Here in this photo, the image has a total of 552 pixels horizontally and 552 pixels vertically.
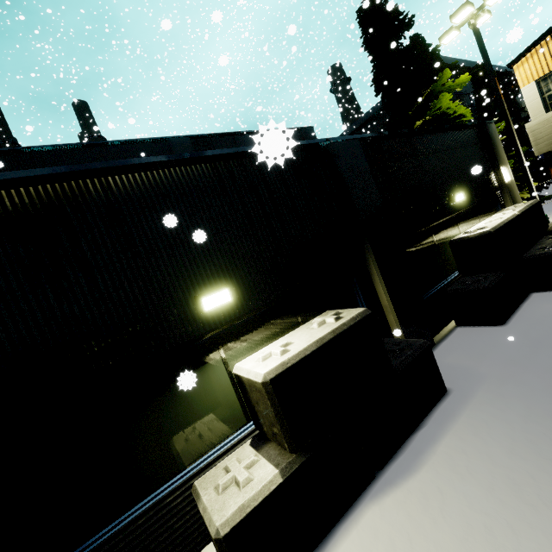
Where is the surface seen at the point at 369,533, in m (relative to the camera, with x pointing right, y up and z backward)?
(1.00, -2.75, -2.95)

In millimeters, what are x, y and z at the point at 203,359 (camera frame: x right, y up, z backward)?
(-1045, -1207, -4004)

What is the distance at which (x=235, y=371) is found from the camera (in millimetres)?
3713

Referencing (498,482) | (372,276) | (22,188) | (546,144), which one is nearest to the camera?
(498,482)

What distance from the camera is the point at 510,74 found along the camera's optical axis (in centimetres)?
3694

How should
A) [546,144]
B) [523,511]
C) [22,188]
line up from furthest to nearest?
[546,144] → [22,188] → [523,511]

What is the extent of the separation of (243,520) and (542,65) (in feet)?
59.4

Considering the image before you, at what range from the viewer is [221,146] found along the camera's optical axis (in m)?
13.7

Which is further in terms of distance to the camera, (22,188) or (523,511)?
(22,188)

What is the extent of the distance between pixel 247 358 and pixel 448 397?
3.35 m

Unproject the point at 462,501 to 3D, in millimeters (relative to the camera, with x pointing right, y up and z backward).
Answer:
(1960, -2367, -2896)

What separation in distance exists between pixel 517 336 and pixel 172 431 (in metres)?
6.37

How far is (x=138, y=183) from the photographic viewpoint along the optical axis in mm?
3820

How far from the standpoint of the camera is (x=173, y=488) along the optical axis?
345 cm

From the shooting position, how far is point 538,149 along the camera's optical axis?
12.2m

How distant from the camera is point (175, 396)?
374cm

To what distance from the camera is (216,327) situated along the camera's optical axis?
4047 millimetres

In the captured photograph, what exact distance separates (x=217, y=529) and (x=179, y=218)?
3.62 metres

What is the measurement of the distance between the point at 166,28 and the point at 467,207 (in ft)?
29.2

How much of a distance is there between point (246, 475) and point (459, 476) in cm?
243

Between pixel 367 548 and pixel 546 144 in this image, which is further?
pixel 546 144

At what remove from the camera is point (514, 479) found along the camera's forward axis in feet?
9.53

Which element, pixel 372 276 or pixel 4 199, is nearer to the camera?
pixel 4 199
